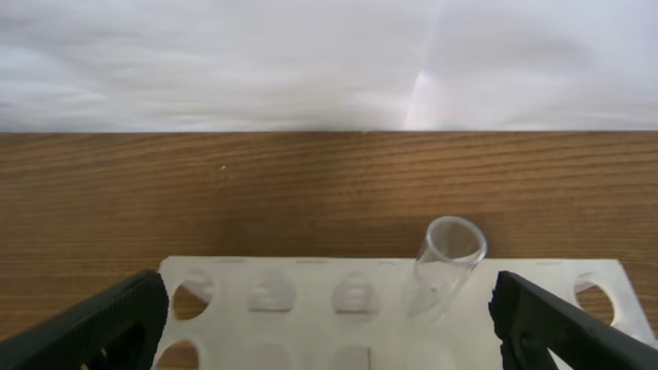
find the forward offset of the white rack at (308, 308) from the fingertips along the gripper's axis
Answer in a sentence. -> Depth-wise, along the approach, the white rack at (308, 308) lies in front of the fingers by 1.5 cm.
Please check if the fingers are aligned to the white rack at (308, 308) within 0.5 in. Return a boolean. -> false
